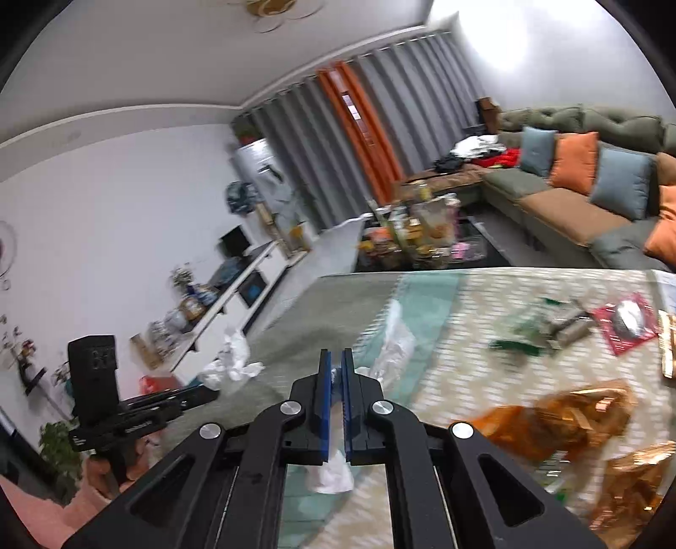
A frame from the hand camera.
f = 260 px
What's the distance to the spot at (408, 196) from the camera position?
It's 190.7 cm away.

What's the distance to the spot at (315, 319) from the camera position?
It's 39.7 cm away.

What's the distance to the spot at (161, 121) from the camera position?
It's 186.5 cm away.

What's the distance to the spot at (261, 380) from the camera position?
It's 32.8 cm away.

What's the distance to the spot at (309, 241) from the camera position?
It's 344.9 cm away.

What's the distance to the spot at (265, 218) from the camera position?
It's 319.5 cm away.

